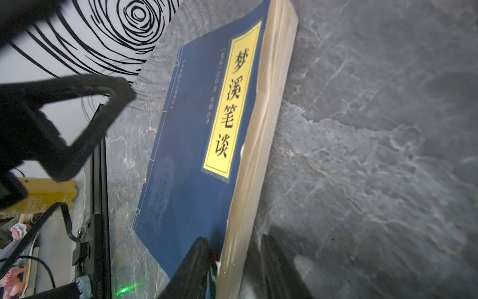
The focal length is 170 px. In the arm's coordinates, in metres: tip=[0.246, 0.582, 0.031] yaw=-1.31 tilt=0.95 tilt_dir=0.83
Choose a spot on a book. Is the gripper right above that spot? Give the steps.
Book: at (203, 185)
Going straight down, the gripper lands at: (231, 243)
Gap right in the image ≈ -0.024 m
Gap up in the image ≈ 0.031 m
Image right, in the arm's axes = (cos(yaw), sin(yaw)) = (cos(-1.31), sin(-1.31)) = (0.258, -0.966)
Image up, in the arm's axes = (-sin(yaw), cos(yaw)) = (0.966, 0.258)
Move = gap right × image right + gap up × image up = -0.024 × (0.258, -0.966) + 0.031 × (0.966, 0.258) = (0.024, 0.031) m
Target = tip + move = (0.246, 0.582) + (0.024, 0.031) = (0.270, 0.613) m
Distance to move = √(0.024² + 0.031²) = 0.039 m
Lined up (within 0.02 m)? 0.039 ≥ 0.02, so no
